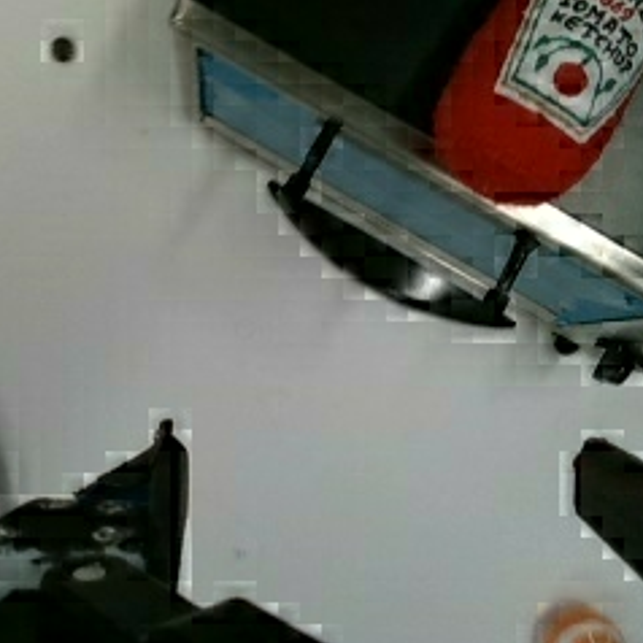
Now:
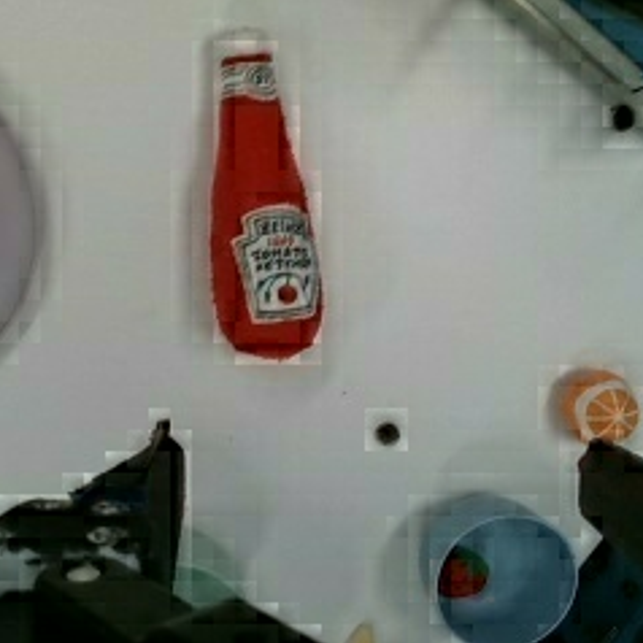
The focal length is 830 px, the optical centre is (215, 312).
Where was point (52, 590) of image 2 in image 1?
on the gripper
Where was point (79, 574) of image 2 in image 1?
on the gripper
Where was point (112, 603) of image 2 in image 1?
on the gripper
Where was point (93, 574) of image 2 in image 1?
on the gripper
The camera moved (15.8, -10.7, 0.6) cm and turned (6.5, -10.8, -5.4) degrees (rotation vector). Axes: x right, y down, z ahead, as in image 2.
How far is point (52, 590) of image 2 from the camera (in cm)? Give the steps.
Same point in image 1: it moves with the camera, so can't triangulate
Depth ≈ 9.9 cm
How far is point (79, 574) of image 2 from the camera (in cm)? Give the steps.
Same point in image 1: it moves with the camera, so can't triangulate
Depth ≈ 10.1 cm
